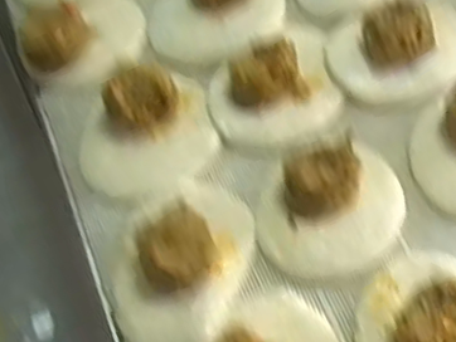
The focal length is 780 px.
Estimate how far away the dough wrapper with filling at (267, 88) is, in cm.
48.0
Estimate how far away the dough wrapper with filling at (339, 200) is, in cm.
44.0
